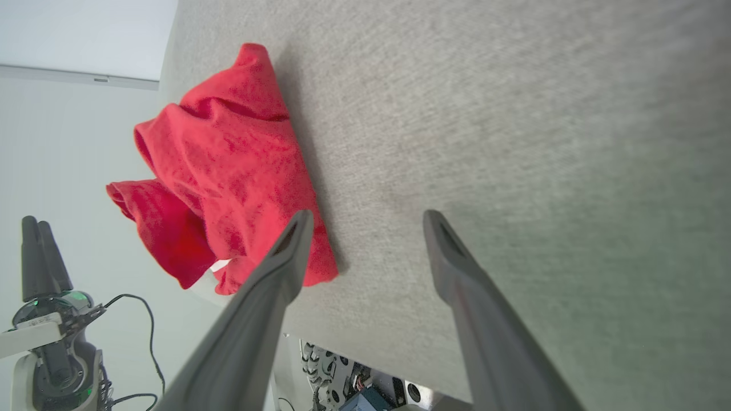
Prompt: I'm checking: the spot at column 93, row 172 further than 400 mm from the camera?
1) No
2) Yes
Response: 2

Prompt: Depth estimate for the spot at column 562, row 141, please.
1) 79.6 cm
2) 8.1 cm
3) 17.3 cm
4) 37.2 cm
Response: 2

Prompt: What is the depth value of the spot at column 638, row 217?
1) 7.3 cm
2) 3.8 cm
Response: 1

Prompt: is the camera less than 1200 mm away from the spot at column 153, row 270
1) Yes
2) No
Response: 1

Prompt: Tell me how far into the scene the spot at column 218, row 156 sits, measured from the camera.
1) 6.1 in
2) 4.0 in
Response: 1

